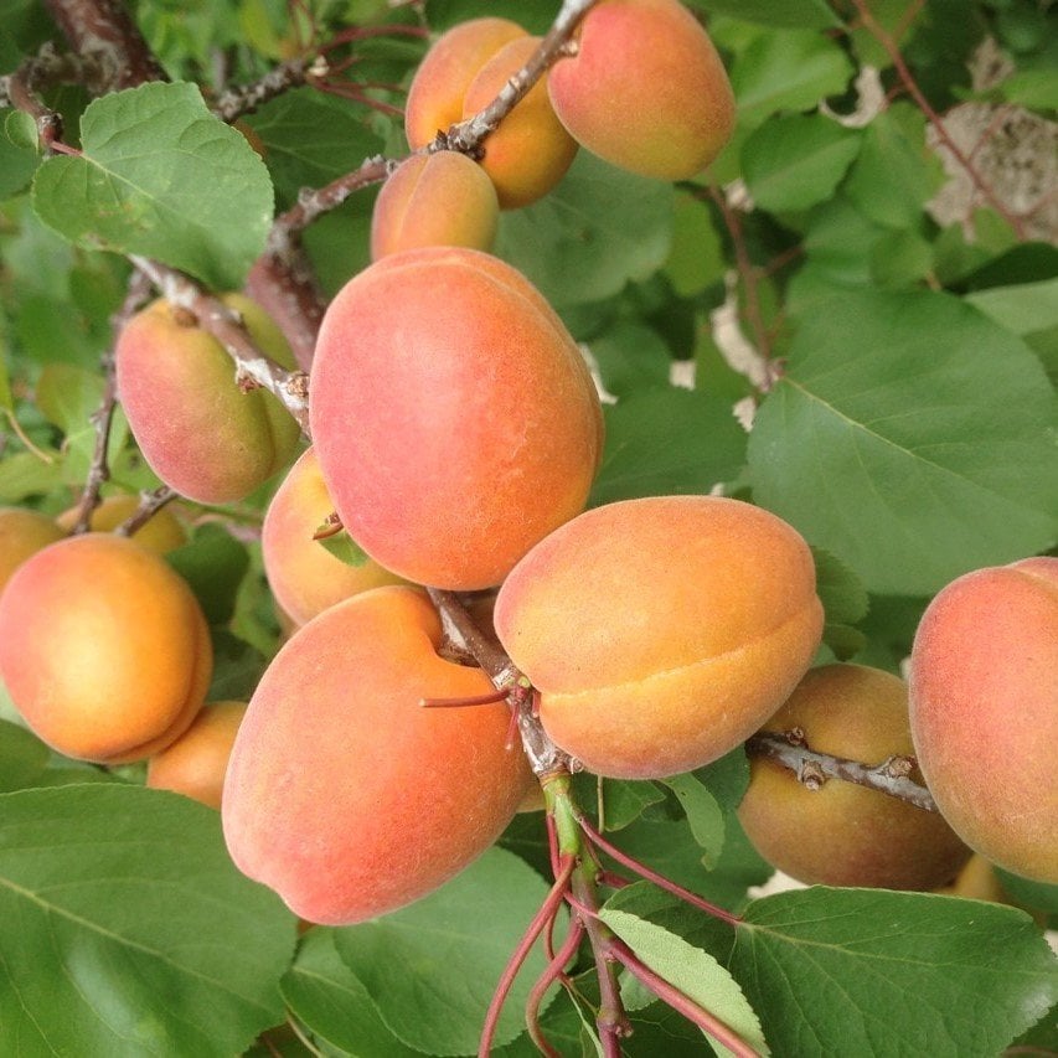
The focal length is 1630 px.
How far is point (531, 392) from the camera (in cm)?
24.3
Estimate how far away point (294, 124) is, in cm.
39.5
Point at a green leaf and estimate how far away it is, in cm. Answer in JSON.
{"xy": [160, 184], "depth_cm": 29.5}
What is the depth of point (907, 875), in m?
0.287
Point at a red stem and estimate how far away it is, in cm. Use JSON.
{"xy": [522, 953], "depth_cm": 23.6}
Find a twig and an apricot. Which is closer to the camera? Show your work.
Twig: pixel (840, 768), depth ≈ 27.2 cm
Apricot: pixel (452, 416), depth ≈ 23.7 cm
Depths: 23.7 < 27.2
Closer to the camera: apricot
